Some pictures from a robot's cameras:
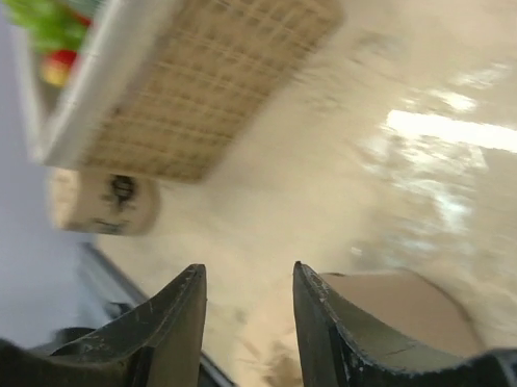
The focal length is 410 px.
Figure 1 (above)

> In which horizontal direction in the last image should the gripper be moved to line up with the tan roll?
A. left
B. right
A
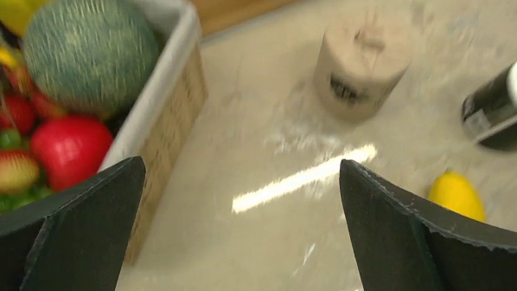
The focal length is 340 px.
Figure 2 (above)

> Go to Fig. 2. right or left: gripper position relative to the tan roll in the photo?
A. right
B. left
B
